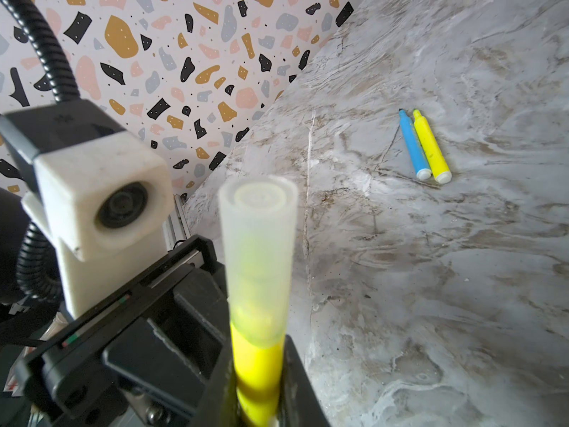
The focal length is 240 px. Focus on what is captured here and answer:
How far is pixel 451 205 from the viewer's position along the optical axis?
0.927 feet

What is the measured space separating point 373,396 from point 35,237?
0.281 metres

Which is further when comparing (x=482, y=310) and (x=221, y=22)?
(x=221, y=22)

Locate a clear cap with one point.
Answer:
[258, 251]

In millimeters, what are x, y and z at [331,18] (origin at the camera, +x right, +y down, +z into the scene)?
(121, -482, 646)

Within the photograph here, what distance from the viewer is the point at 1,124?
0.064 m

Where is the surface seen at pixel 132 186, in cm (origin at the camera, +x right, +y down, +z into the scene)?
(-4.8, -0.8, 7.1)

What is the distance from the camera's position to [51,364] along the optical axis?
8.4 cm

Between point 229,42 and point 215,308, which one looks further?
point 229,42

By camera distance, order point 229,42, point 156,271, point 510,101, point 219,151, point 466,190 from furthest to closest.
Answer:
point 219,151, point 229,42, point 510,101, point 466,190, point 156,271

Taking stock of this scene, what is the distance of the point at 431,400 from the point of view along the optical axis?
0.217 metres

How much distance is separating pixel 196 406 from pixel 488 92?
0.421 m

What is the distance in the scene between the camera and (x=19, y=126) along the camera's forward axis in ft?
0.208

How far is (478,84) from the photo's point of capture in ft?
1.102

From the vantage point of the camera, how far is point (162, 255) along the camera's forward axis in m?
0.131

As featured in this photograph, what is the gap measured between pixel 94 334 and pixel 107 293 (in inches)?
0.79

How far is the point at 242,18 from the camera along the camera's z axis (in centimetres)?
54.2

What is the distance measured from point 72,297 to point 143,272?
33mm
